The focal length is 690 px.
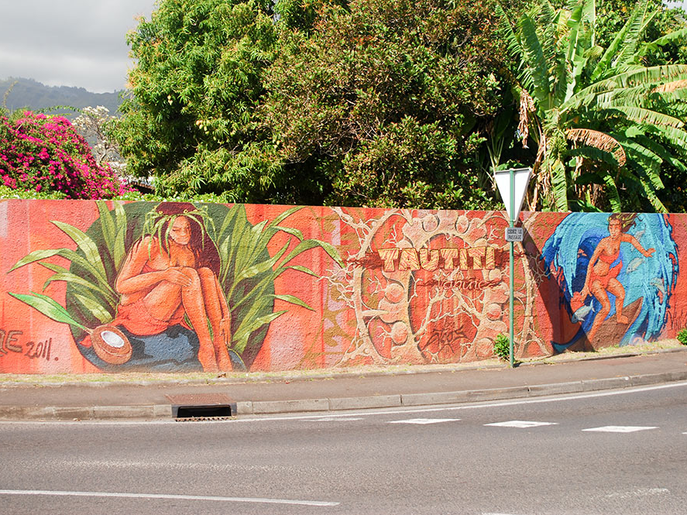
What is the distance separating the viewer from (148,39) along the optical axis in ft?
73.7

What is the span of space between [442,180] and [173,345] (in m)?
8.36

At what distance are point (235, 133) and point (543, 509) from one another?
50.2 ft

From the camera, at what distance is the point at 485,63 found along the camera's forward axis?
54.9ft

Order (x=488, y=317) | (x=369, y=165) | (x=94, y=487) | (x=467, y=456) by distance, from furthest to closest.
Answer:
(x=369, y=165) > (x=488, y=317) > (x=467, y=456) > (x=94, y=487)

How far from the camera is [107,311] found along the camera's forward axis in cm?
1047

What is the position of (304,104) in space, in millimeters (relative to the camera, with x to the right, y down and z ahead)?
(-906, -3567, 16067)

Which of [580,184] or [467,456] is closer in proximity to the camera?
[467,456]

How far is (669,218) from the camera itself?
50.0 feet

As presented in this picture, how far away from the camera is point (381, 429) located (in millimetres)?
8077

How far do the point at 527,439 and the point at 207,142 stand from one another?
1461 cm

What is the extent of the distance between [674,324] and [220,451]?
11938mm

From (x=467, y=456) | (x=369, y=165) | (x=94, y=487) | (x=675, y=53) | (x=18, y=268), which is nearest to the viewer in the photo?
(x=94, y=487)

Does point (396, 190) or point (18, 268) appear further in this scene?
point (396, 190)

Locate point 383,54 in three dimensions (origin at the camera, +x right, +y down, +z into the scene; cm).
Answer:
(89, -457, 1550)

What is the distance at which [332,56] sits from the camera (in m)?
16.0

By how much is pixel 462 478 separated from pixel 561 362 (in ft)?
24.2

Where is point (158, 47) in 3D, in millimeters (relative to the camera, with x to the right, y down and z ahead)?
(-5556, -6300, 20564)

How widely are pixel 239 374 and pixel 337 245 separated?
8.74 feet

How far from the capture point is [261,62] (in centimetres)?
1878

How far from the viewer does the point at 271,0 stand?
20409 millimetres

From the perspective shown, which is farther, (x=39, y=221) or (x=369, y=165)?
(x=369, y=165)

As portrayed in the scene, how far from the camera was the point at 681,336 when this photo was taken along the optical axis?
48.4 ft
